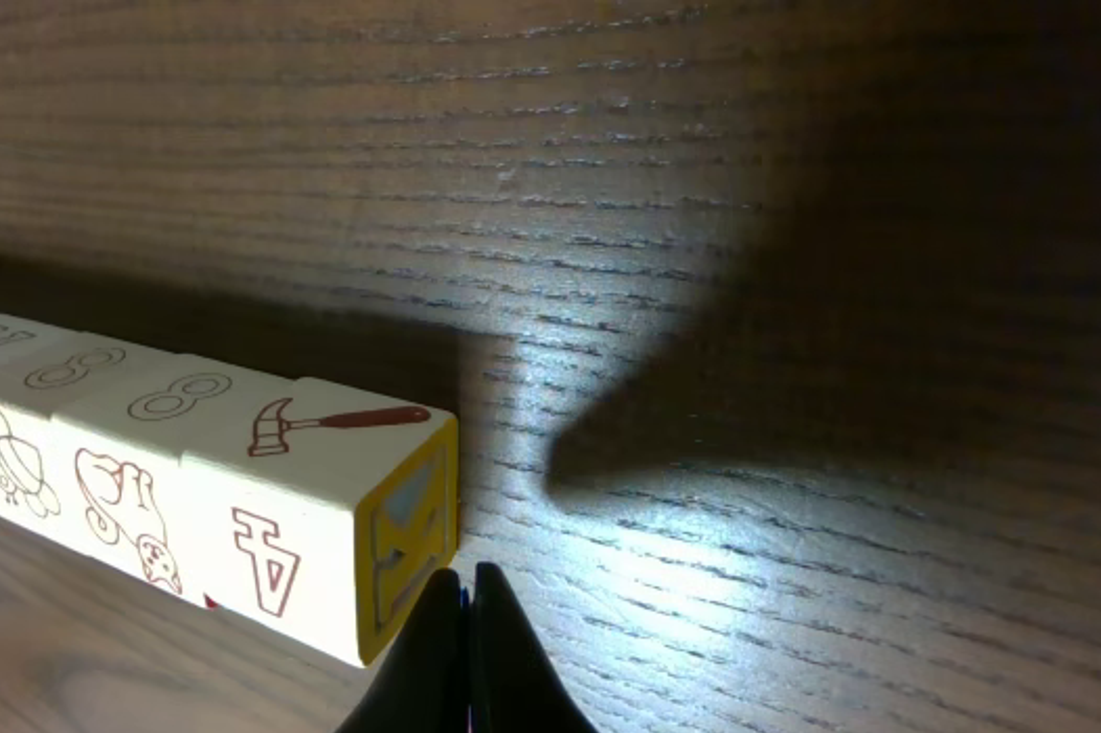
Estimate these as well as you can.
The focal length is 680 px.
Before the grasp: does the whitish block at [319, 474] fit within a 8 centimetres grip aperture? (yes/no)
yes
What depth would a depth sensor at the camera report for the hammer-picture block at [248, 484]? Roughly is fine. Answer in a sentence.
Looking through the camera, the hammer-picture block at [248, 484] is about 9 centimetres away.
How far does the camera sit from the whitish block at [319, 474]? Roughly is fine. Answer in a sentence.
Seen from the camera, the whitish block at [319, 474] lies at a depth of 9 centimetres.
